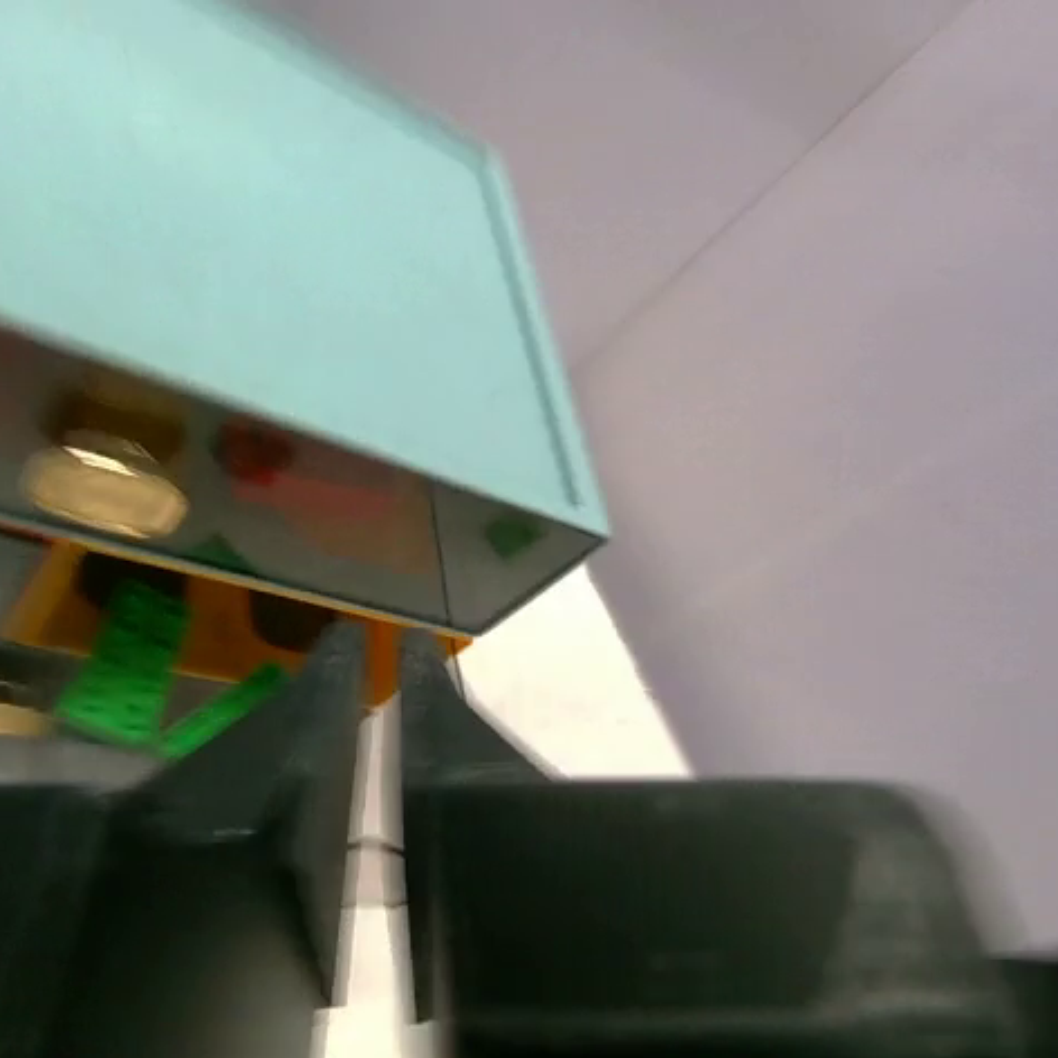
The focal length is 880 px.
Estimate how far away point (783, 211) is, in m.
0.68
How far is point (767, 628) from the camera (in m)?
0.68
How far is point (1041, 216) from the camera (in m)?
0.56
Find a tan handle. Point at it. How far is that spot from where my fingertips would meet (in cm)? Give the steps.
Where the fingertips would meet: pixel (379, 645), depth ≈ 14.9 cm
Tan handle: pixel (97, 480), depth ≈ 24.1 cm
Ahead = object depth - fingertip depth = 24.1 - 14.9 = 9.2 cm
Right of the fingertips ≈ -8.1 cm
Down from the fingertips ≈ -3.5 cm
Straight-line distance = √(ahead² + right² + down²) = √(9.2² + (-8.1)² + (-3.5)²) = 12.7 cm
